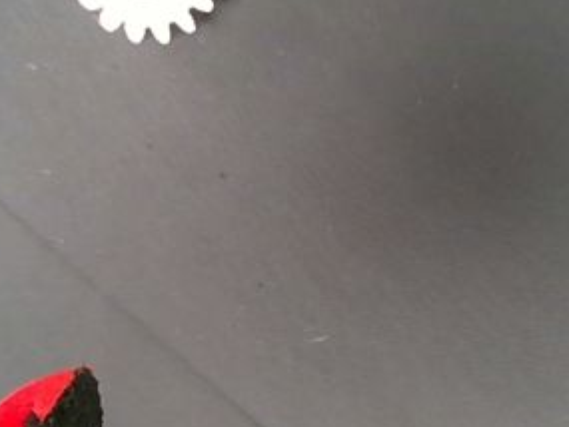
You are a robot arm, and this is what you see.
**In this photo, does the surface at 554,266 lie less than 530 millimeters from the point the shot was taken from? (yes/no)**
yes

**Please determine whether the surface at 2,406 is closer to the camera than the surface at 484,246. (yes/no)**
yes

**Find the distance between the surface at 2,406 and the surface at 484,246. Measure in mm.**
201 millimeters

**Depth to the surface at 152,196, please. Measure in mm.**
263 millimeters

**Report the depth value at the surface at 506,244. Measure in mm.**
260 millimeters

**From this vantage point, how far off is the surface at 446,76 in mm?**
243 millimeters

